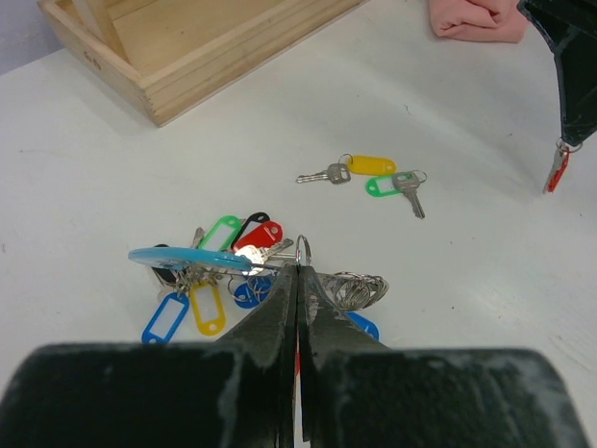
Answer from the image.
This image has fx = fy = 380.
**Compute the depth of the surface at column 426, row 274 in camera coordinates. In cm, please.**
31.1cm

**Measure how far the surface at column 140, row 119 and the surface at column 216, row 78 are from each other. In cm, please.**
9.6cm

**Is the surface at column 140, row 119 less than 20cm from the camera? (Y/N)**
N

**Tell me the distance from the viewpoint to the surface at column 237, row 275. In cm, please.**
30.9cm

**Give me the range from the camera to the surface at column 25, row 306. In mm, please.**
304mm

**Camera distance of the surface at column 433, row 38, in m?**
0.485m

